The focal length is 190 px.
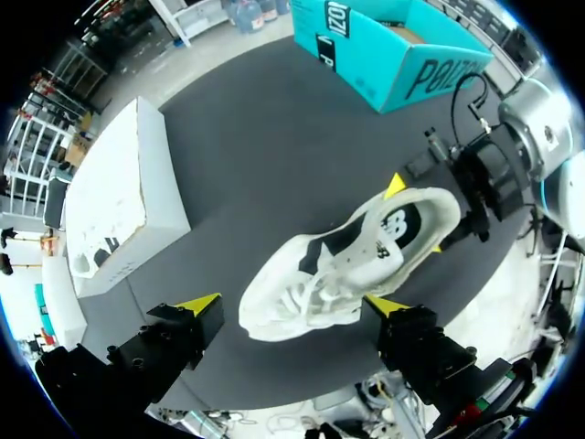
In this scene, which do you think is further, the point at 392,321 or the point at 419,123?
the point at 419,123

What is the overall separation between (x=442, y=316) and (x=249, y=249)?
1.140 feet

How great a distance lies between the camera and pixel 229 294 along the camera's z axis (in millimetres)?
267

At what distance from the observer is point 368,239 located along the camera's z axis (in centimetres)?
16.3

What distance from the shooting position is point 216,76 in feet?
1.008

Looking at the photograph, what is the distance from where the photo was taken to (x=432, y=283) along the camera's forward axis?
9.45 inches

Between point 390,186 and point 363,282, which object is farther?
point 390,186

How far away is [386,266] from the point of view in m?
0.168

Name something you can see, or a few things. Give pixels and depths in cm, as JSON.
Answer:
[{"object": "shoe", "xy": [347, 265], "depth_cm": 16.4}]

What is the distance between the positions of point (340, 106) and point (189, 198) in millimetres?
295

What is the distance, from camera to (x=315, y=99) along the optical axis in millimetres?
280

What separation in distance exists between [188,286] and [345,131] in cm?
35.7

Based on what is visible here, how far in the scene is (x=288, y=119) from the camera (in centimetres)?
28.1

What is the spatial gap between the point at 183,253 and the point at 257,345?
0.190m

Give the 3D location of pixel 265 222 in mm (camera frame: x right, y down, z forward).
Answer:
(-40, -3, 270)

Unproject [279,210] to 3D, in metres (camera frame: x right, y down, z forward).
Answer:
(-0.021, -0.020, 0.270)

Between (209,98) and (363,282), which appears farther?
(209,98)

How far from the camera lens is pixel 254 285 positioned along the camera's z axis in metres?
0.224
